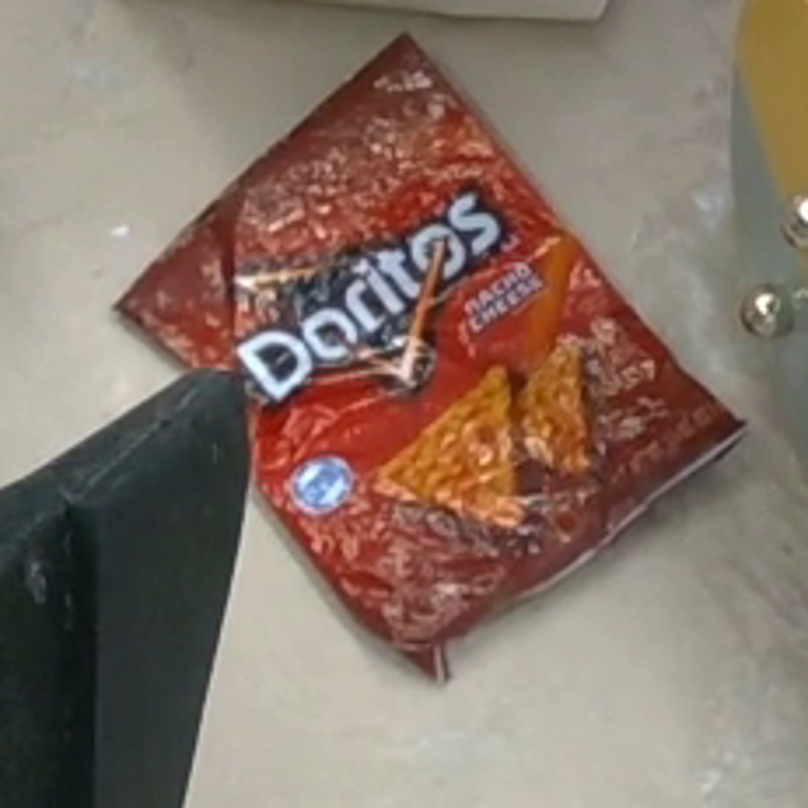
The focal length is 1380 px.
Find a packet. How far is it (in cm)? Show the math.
Location: (473, 410)
Endpoints: (250, 169), (583, 561)
Size in pixels = sqrt((583 - 250)^2 + (561 - 169)^2) = 514 px
True size: about 22.4 cm
Distance = focal length * true size / size in pixels = 1380 * 22.4 / 514 = 60.1 cm
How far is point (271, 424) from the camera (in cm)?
55.8
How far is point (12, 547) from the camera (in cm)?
9.4
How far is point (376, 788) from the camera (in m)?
0.51
